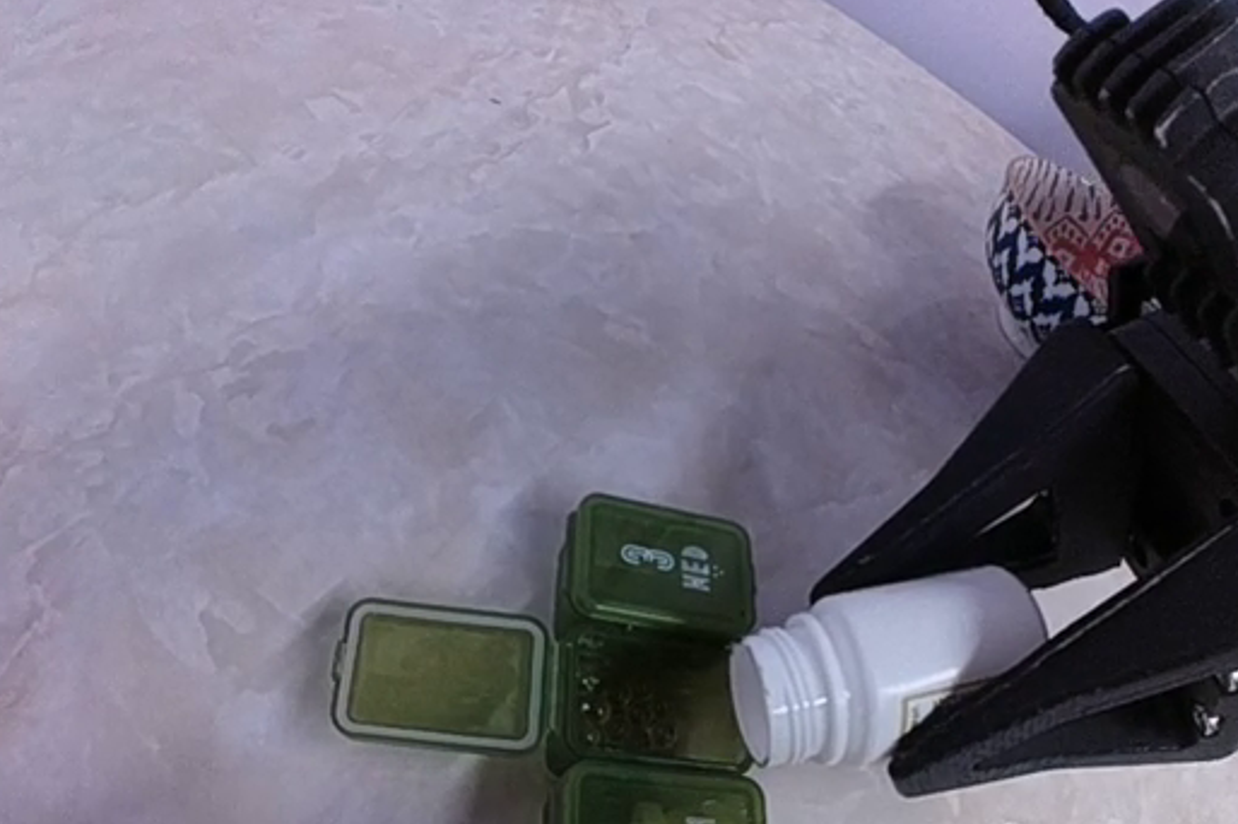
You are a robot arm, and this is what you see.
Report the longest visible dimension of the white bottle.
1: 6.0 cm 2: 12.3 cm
1
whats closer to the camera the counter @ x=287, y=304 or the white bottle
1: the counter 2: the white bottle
2
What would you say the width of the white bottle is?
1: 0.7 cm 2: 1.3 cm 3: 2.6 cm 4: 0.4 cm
3
